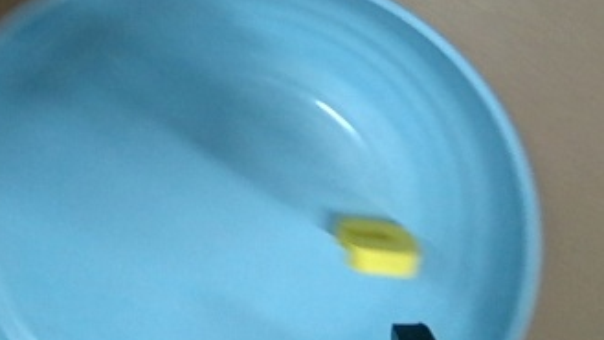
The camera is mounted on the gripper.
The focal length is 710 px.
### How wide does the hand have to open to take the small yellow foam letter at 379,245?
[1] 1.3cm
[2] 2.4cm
2

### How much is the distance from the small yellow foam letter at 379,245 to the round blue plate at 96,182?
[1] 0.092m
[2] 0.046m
1

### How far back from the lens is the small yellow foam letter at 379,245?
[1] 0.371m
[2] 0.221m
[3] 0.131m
2

